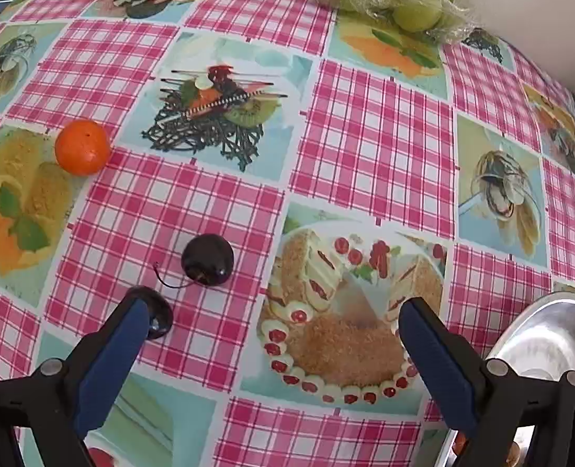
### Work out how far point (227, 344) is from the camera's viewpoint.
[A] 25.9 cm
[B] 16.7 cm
[B] 16.7 cm

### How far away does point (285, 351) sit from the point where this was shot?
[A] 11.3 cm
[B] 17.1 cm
[B] 17.1 cm

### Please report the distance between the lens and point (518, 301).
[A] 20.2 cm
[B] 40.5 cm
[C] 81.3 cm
[A] 20.2 cm

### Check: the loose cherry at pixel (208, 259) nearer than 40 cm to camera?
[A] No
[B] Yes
[B] Yes

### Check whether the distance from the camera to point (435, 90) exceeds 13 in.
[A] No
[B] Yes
[A] No

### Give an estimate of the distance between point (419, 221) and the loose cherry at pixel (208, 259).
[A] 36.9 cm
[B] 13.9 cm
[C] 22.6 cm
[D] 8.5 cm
[B] 13.9 cm

